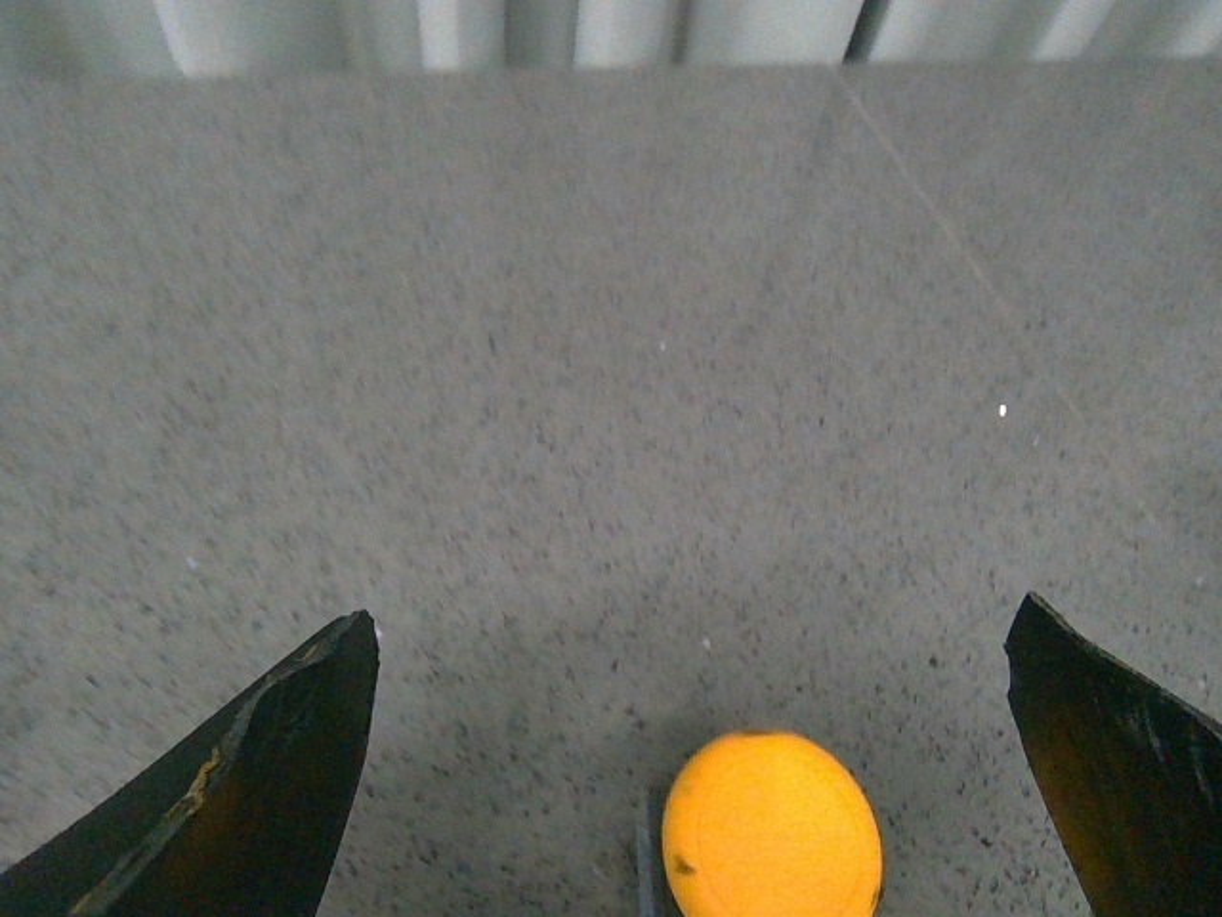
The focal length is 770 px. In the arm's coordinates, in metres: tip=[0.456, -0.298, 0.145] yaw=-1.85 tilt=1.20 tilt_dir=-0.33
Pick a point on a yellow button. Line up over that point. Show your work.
Yellow button: pixel (774, 826)
Spot straight below the gripper: (581, 834)
Error right in the image ~ 0.028 m
Error up in the image ~ -0.013 m
Image right, in the arm's axes = (cos(yaw), sin(yaw)) = (cos(-1.85), sin(-1.85)) = (-0.276, -0.961)
Image up, in the arm's axes = (-sin(yaw), cos(yaw)) = (0.961, -0.276)
Move = error right * image right + error up * image up = 0.028 * (-0.276, -0.961) + (-0.013) * (0.961, -0.276) = (-0.020, -0.023) m
New position = tip + move = (0.456, -0.298) + (-0.020, -0.023) = (0.436, -0.321) m
Distance to move = sqrt((-0.020)**2 + (-0.023)**2) = 0.030 m
Lined up to begin with (within 0.02 m)? 0.030 >= 0.02, so no
